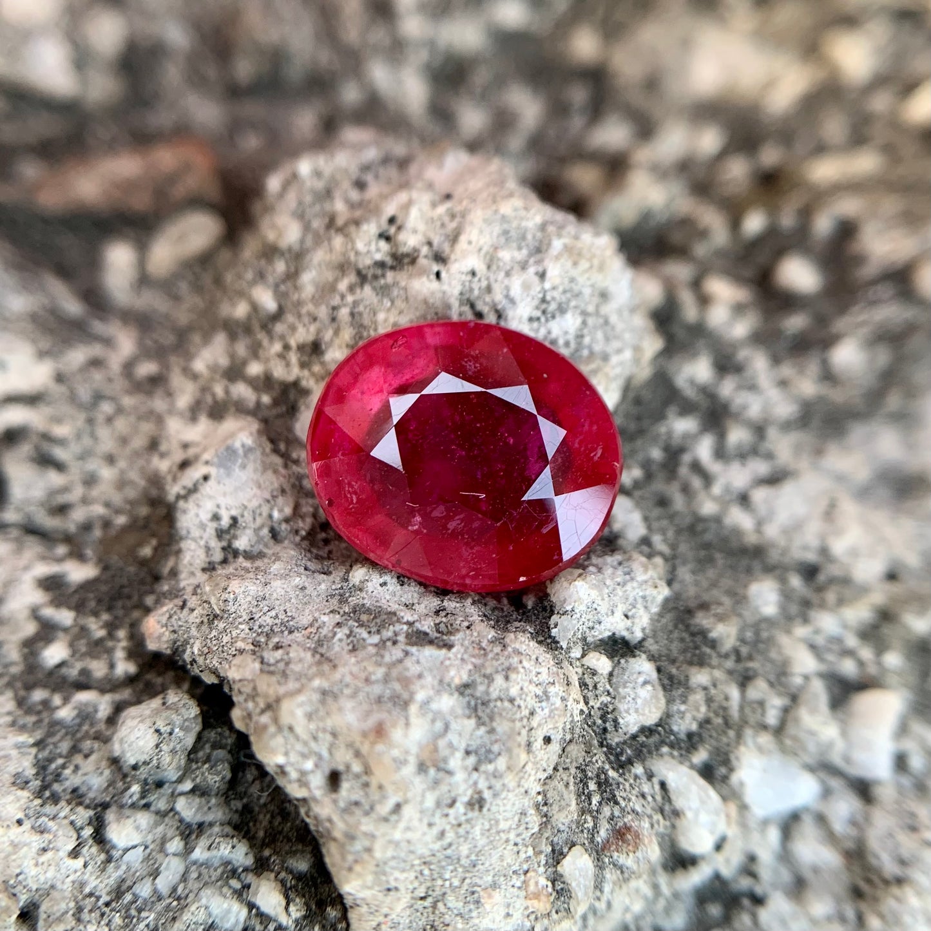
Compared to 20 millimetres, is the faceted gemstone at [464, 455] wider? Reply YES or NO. NO
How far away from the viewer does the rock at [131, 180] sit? Looks like 55 millimetres.
